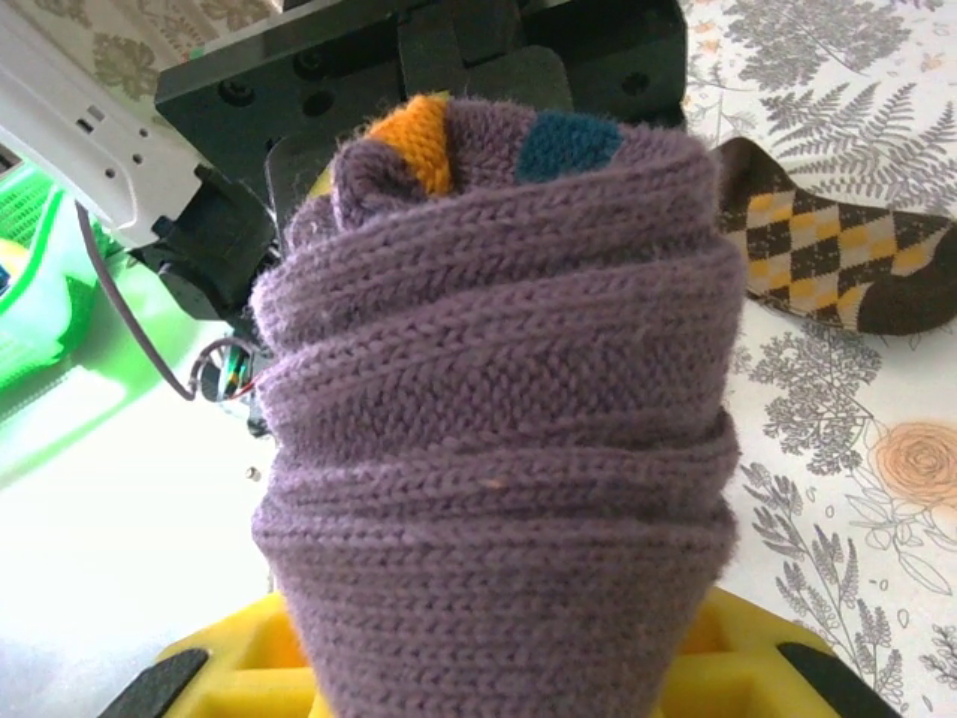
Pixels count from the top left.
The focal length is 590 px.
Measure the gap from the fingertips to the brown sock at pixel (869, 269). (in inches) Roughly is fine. 12 in
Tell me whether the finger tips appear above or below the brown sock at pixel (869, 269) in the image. below
